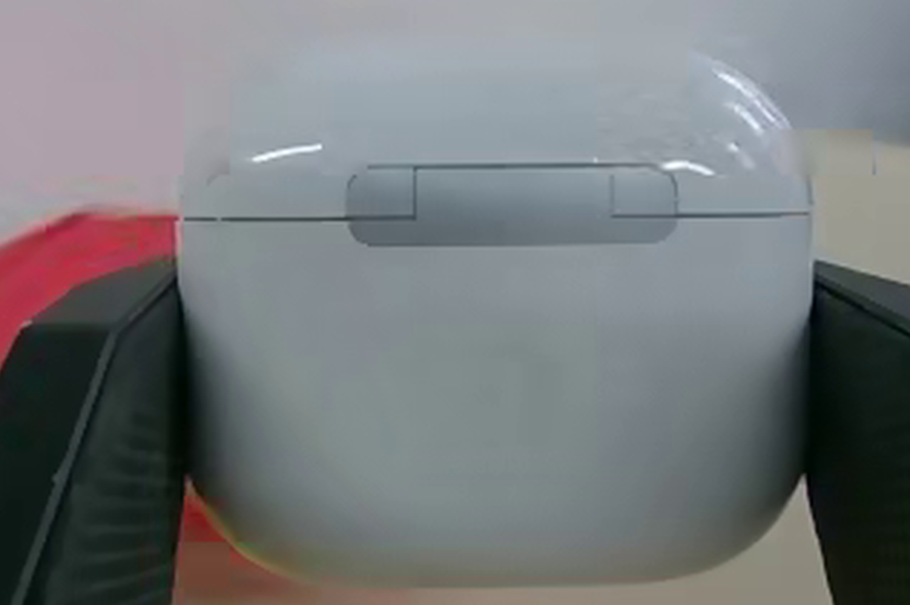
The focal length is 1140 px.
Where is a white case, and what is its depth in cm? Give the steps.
Location: (492, 285)
Endpoints: (188, 316), (805, 316)
Size in the image = 805 - 188 = 617 px
Physical size ~ 4.9 cm
Distance from the camera = focal length * physical size / size in the image = 1140 * 4.9 / 617 = 9.1 cm
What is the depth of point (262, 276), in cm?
8.8
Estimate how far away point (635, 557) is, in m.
0.090
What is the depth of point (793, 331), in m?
0.089
